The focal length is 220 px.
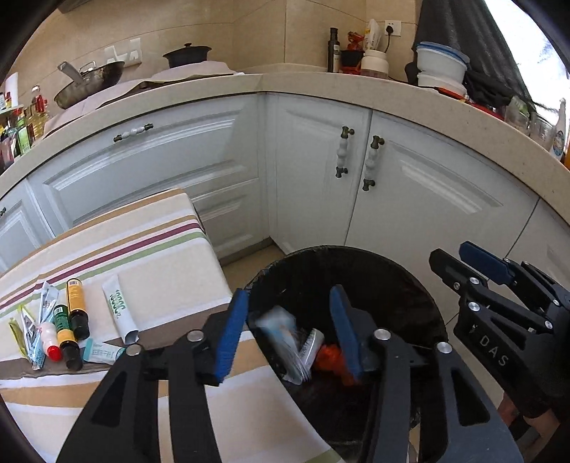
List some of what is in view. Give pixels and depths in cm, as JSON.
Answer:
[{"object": "round black trash bin", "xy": [410, 281], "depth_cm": 28.3}, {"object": "blue-white snack pouch", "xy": [281, 338], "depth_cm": 31.4}, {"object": "tablecloth", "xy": [125, 259], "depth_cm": 20.1}]

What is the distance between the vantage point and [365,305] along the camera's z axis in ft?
1.11

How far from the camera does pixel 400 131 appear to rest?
319 millimetres

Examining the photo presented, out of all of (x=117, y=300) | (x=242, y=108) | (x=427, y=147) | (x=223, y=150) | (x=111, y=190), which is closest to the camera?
(x=117, y=300)

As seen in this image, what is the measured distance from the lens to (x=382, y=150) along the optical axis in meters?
0.37

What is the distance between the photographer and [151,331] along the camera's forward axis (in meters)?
0.14

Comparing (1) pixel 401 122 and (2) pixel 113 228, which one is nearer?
(2) pixel 113 228

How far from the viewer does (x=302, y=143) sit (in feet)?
1.83

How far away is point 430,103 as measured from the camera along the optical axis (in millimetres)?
225

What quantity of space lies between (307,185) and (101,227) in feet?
1.71

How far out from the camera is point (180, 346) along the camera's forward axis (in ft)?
0.23

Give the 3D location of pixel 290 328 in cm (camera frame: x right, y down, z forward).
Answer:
(0.5, 14.7, 33.8)

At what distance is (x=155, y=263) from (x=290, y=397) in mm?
183

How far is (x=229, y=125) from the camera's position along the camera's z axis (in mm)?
596

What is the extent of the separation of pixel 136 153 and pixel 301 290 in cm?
56.4

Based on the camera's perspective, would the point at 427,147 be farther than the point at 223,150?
No

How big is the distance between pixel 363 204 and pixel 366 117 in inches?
7.74

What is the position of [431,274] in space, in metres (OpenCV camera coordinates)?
(0.289, 0.071, 0.369)
